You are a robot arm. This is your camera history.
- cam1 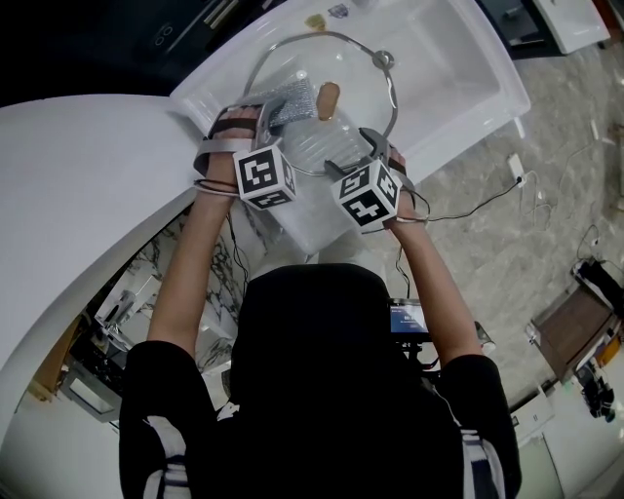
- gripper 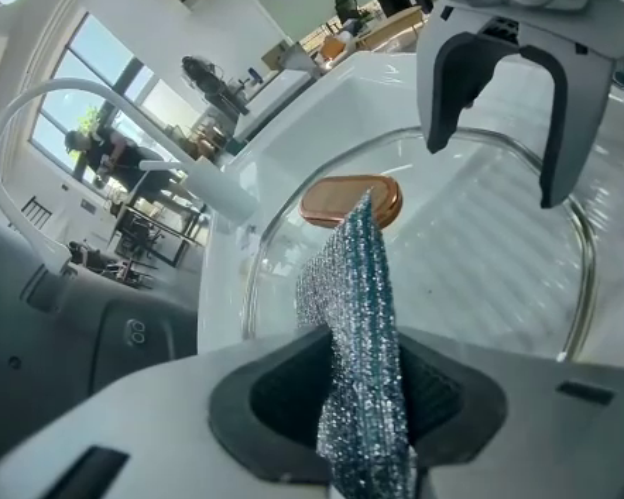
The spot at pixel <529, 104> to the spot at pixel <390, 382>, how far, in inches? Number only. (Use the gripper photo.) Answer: 10.3
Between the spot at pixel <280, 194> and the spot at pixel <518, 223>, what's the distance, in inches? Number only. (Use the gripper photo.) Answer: 14.0
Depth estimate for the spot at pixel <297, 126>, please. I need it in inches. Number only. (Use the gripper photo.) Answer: 17.4
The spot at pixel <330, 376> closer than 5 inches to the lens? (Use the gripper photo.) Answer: yes
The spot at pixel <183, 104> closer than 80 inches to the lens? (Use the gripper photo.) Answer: no
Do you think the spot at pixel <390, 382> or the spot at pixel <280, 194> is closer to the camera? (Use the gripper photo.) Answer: spot at pixel <390, 382>
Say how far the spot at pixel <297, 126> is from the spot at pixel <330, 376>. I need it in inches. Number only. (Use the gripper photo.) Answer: 19.4
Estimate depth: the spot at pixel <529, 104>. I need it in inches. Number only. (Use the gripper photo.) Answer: 4.3
